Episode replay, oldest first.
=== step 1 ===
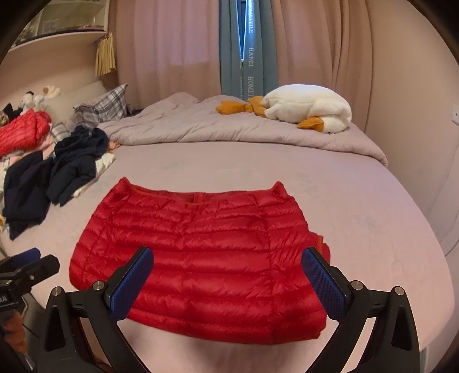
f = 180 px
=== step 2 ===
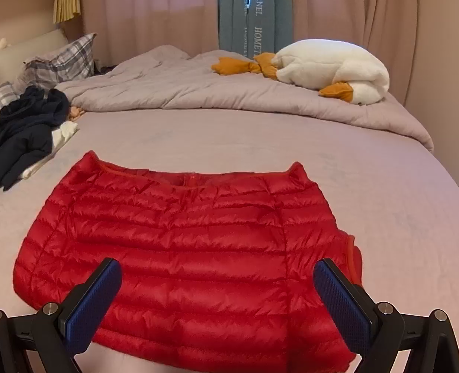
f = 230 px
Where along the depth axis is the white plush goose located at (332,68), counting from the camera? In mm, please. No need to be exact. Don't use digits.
six hundred ninety-one millimetres

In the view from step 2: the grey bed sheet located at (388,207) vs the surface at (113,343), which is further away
the grey bed sheet located at (388,207)

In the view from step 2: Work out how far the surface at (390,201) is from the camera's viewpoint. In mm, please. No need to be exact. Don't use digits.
four hundred one millimetres

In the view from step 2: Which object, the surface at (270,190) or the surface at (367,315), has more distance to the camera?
the surface at (270,190)

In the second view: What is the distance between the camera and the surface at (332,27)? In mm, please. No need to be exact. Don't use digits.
one thousand thirty-five millimetres

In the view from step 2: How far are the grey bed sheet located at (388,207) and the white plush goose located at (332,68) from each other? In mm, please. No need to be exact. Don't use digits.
five hundred fifty-five millimetres

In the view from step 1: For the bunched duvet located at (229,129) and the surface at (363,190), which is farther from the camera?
the bunched duvet located at (229,129)

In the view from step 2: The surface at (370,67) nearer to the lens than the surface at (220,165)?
no

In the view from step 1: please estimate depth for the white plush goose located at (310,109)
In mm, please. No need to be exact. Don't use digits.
six hundred ninety-two millimetres

